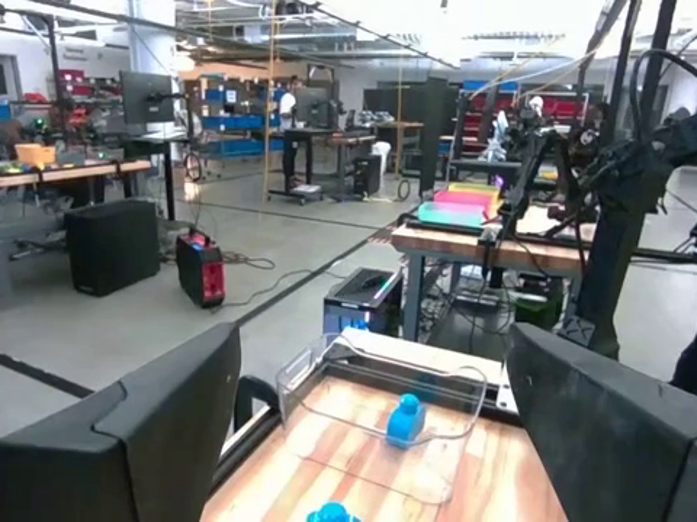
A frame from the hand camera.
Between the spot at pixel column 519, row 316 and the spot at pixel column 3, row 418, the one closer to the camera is the spot at pixel column 3, row 418.
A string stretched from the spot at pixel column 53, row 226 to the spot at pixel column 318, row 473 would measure 3.45 meters.
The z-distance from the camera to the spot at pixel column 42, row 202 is 3.37 meters.
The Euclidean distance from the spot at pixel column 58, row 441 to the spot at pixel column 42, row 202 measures 4.00 meters.
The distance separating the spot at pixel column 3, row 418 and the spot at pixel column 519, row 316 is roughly 2.66 meters.
